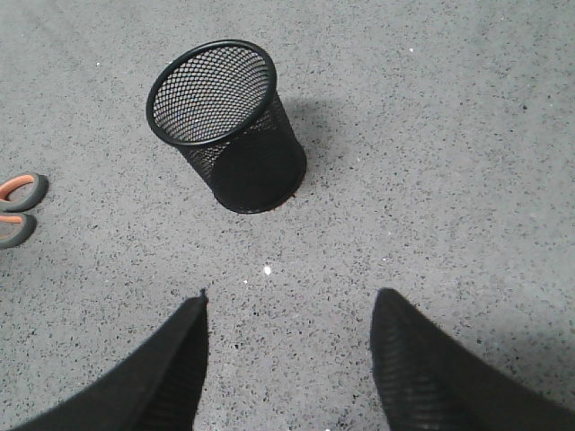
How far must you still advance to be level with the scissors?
29.2 cm
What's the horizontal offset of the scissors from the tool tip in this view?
25.7 cm left
